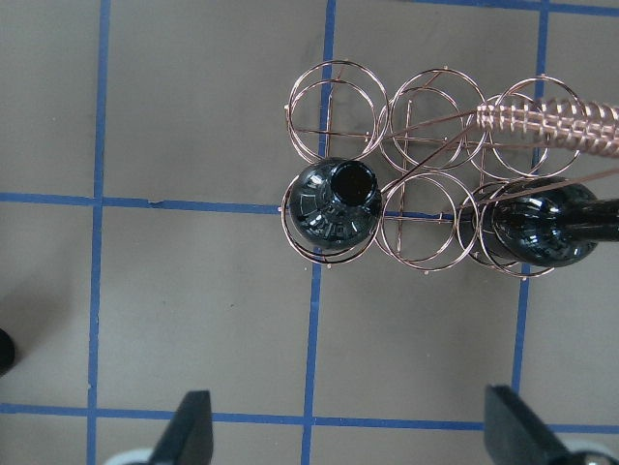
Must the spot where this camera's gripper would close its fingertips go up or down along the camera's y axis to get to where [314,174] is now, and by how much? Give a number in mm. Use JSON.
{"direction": "up", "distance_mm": 100}

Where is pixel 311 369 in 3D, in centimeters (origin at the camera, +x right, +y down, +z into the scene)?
(-0.4, 15.9, 50.9)

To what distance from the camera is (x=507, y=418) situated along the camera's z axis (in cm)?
12.8

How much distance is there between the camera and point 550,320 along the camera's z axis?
1.684ft

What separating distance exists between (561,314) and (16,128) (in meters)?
0.642

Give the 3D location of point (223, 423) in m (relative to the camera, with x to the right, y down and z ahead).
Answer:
(-0.104, 0.222, 0.510)

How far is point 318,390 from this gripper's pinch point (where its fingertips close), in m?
0.372

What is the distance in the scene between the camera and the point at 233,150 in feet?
1.610

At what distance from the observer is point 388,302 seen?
1.661ft

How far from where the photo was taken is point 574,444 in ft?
1.716

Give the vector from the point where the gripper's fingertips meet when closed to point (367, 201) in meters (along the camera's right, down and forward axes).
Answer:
(0.017, -0.075, 0.085)

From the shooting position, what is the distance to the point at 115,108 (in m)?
0.484

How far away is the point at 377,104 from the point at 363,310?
230 millimetres

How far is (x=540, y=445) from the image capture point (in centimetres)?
11.0

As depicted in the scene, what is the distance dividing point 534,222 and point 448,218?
0.532 feet

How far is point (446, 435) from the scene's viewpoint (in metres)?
0.518

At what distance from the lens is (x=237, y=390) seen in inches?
19.98

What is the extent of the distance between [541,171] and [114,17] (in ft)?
1.633

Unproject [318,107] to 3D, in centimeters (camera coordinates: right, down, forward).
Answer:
(0.4, -13.4, 49.1)

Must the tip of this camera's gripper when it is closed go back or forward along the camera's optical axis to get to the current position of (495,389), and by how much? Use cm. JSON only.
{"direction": "back", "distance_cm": 1.9}

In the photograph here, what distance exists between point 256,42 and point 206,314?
0.304m

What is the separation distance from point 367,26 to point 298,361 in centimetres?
37.9
